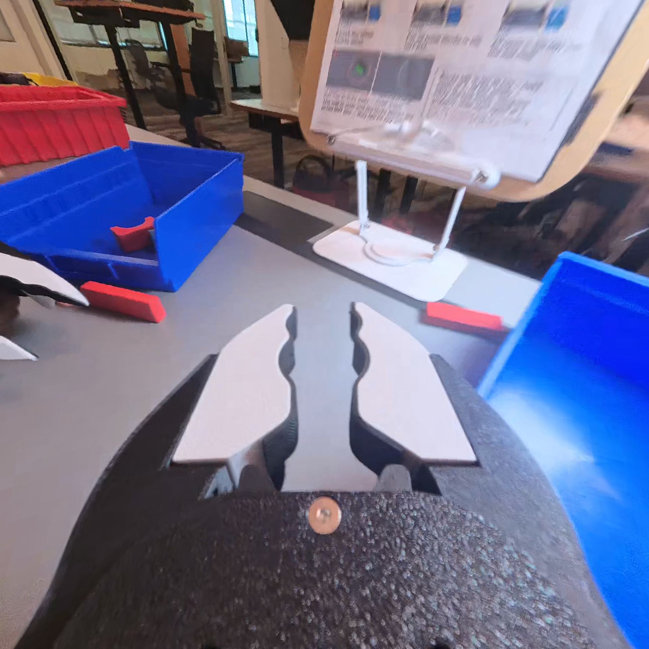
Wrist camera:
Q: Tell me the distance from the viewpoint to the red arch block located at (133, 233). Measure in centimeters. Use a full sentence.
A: The distance from the camera to the red arch block located at (133, 233) is 40 centimeters.
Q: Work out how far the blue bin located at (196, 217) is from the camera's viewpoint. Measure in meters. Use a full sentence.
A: From where the picture was taken, the blue bin located at (196, 217) is about 0.37 meters away.
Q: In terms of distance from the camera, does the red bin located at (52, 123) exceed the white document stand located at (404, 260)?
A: yep
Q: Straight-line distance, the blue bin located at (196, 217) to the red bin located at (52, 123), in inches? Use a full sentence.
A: The 3D distance between the blue bin located at (196, 217) and the red bin located at (52, 123) comes to 22 inches.
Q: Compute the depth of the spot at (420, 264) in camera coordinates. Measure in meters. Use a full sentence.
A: The estimated depth of the spot at (420, 264) from the camera is 0.44 meters.
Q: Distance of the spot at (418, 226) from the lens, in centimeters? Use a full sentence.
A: From the lens, the spot at (418, 226) is about 167 centimeters away.
